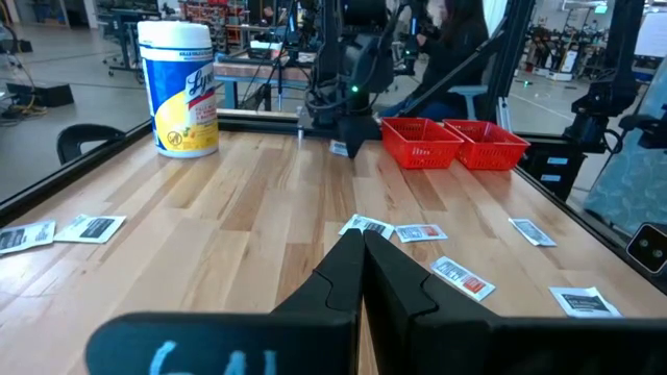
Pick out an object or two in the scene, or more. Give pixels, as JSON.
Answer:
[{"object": "small pale scrap", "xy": [339, 149]}]

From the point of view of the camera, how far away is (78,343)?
0.259 m

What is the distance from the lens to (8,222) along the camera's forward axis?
0.387 m

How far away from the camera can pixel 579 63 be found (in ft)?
13.340

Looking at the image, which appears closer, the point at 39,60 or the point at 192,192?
the point at 192,192

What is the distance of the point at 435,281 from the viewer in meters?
0.071

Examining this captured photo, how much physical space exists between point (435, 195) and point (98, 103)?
163.45 inches

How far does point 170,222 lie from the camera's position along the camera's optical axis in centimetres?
41.3

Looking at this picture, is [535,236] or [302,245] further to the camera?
[535,236]

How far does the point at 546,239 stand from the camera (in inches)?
17.04

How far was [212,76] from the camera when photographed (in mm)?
569

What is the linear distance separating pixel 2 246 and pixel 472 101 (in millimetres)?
814

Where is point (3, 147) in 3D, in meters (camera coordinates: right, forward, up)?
(-2.451, 2.464, 0.323)

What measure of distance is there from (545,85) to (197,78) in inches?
200.72

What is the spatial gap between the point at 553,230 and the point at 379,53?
0.338 metres

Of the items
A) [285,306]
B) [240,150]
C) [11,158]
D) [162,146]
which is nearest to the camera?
[285,306]

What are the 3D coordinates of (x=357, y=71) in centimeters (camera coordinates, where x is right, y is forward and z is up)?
(3.0, 46.2, 16.4)

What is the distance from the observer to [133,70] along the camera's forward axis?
4646 millimetres
